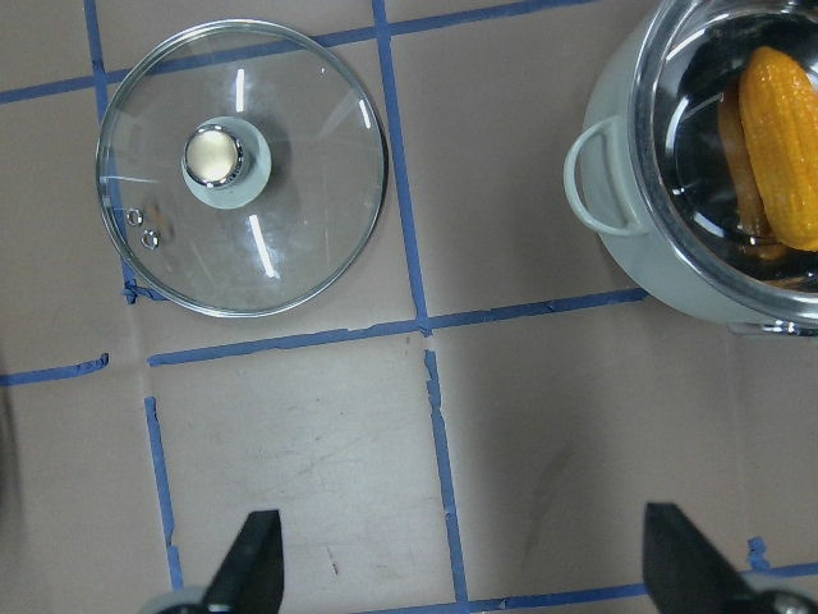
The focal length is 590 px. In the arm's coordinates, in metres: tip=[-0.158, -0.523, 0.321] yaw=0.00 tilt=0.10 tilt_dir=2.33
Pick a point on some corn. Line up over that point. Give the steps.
Corn: pixel (776, 92)
Where the gripper would land: (454, 365)
Error right in the image ≈ 0.206 m
Error up in the image ≈ 0.186 m
Image right, in the arm's axes = (cos(yaw), sin(yaw)) = (cos(0.00), sin(0.00)) = (1.000, 0.000)
Image up, in the arm's axes = (-sin(yaw), cos(yaw)) = (0.000, 1.000)
Move = error right × image right + error up × image up = 0.206 × (1.000, 0.000) + 0.186 × (0.000, 1.000) = (0.206, 0.186) m
New position = tip + move = (-0.158, -0.523) + (0.206, 0.186) = (0.048, -0.337) m
Length of the move = √(0.206² + 0.186²) = 0.278 m
Already lined up (within 0.02 m)? 0.278 ≥ 0.02, so no
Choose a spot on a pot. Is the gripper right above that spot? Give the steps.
Pot: pixel (657, 198)
Where the gripper would land: (454, 365)
Error right in the image ≈ 0.115 m
Error up in the image ≈ 0.113 m
Image right, in the arm's axes = (cos(yaw), sin(yaw)) = (cos(0.00), sin(0.00)) = (1.000, 0.000)
Image up, in the arm's axes = (-sin(yaw), cos(yaw)) = (0.000, 1.000)
Move = error right × image right + error up × image up = 0.115 × (1.000, 0.000) + 0.113 × (0.000, 1.000) = (0.115, 0.113) m
New position = tip + move = (-0.158, -0.523) + (0.115, 0.113) = (-0.043, -0.410) m
Length of the move = √(0.115² + 0.113²) = 0.161 m
Lined up (within 0.02 m)? 0.161 ≥ 0.02, so no
